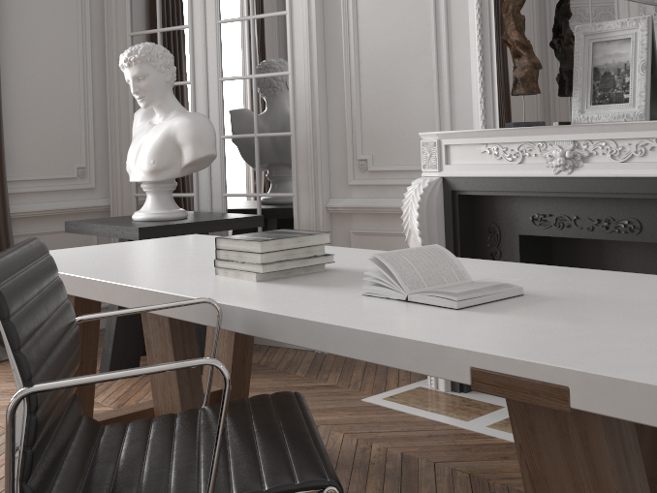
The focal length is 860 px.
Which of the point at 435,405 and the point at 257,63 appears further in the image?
the point at 257,63

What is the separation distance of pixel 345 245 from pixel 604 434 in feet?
10.7

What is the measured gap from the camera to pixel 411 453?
316 cm

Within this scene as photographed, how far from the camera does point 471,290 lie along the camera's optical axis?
1870 millimetres

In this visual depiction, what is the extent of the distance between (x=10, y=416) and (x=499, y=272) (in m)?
1.33

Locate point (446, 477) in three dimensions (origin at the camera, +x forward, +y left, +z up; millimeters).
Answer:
(2946, -381, -742)

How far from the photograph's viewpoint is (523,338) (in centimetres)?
152

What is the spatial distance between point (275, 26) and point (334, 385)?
1.95 meters

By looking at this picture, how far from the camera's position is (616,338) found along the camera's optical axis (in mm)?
1500

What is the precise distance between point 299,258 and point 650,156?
1.51 m

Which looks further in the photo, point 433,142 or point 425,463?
point 433,142

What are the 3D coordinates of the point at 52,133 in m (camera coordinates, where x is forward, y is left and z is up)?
(5.15, 1.69, 0.69)

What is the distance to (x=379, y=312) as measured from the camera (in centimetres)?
178

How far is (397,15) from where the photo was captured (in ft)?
14.1

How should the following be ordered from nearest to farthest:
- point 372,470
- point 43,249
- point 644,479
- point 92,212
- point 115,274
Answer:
point 644,479
point 43,249
point 115,274
point 372,470
point 92,212

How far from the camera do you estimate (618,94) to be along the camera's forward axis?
3.50 metres

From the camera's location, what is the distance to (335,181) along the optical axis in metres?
4.59

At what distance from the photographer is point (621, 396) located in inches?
49.9

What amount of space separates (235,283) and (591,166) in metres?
1.67

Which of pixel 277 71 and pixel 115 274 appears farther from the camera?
pixel 277 71

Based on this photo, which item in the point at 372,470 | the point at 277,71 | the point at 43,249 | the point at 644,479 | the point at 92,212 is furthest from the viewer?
the point at 92,212

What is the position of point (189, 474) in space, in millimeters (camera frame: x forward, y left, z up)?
(1537, 241, -389)

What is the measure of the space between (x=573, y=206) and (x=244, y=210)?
1.99 m
